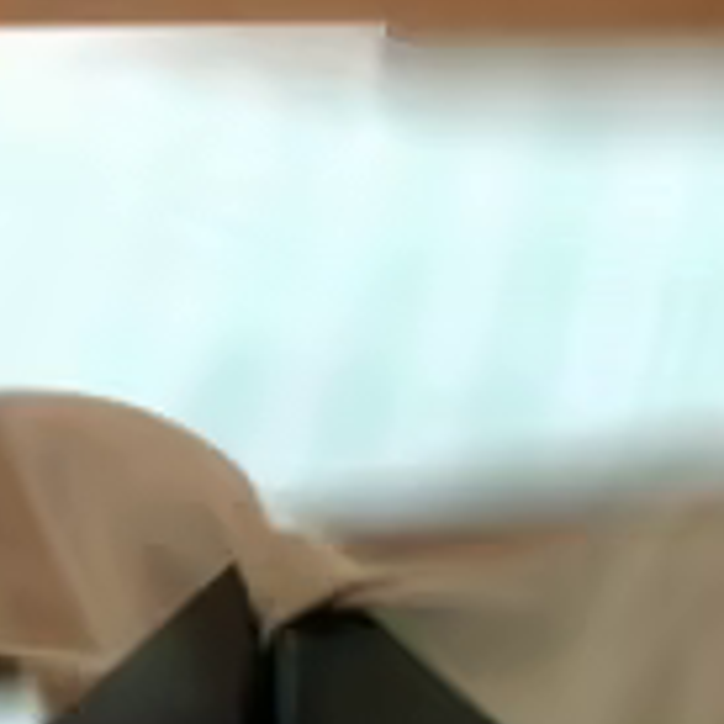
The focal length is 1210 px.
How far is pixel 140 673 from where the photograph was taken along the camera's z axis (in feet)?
0.47

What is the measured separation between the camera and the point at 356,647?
0.16 meters

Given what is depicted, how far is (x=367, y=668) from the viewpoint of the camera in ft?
0.49

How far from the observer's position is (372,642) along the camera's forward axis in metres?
0.16
